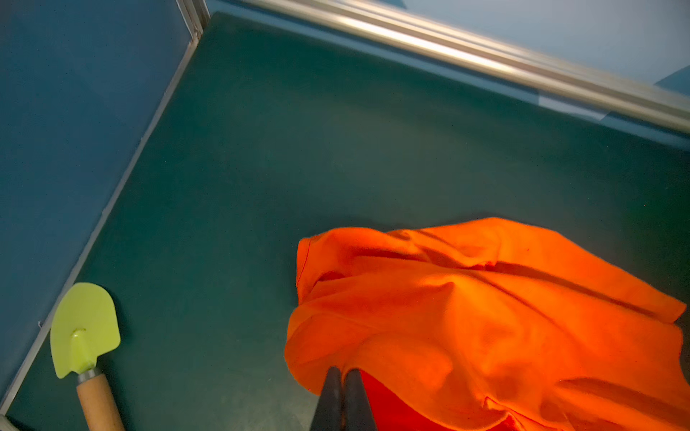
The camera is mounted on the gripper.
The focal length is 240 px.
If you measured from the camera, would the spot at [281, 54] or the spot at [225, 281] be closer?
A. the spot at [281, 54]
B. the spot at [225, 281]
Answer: B
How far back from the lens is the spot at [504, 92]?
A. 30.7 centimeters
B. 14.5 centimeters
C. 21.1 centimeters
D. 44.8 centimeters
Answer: D
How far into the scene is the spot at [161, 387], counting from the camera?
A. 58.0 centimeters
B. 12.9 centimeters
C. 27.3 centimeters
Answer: C
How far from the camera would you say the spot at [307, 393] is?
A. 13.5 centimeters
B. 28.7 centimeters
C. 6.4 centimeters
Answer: B
